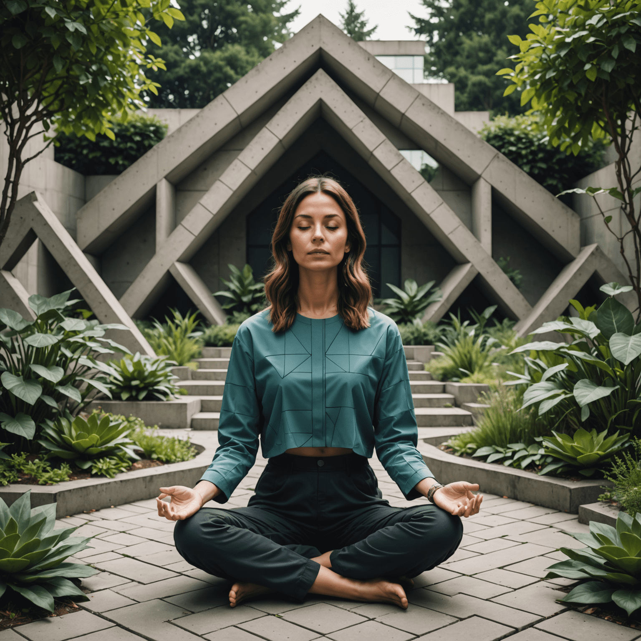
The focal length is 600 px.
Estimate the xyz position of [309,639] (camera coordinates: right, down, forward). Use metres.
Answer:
(-0.04, 1.12, 2.09)

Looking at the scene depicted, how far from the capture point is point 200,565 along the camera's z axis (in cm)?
242

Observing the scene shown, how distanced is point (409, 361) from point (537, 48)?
5216 mm

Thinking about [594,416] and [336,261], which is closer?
[336,261]

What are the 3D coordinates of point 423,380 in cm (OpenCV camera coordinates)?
(145, 84, 841)

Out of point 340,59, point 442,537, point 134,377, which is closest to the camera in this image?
point 442,537

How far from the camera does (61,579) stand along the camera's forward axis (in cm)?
251

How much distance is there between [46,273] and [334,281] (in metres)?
7.54

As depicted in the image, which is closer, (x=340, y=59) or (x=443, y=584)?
(x=443, y=584)

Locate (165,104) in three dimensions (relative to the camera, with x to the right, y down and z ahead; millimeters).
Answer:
(-6911, -9653, 26641)

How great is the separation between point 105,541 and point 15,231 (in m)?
5.42

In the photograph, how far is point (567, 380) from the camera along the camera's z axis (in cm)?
427

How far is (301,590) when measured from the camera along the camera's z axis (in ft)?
7.83

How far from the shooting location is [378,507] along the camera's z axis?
264 cm

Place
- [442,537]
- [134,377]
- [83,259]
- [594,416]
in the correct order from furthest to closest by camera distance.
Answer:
[83,259]
[134,377]
[594,416]
[442,537]

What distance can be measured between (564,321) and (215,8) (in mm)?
27975

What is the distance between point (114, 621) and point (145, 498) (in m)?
2.05

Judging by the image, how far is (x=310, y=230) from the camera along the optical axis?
271 cm

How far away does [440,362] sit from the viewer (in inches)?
324

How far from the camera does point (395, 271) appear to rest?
485 inches

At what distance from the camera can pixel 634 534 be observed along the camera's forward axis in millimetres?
2361

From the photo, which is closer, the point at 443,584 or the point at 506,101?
the point at 443,584

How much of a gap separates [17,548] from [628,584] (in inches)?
94.9
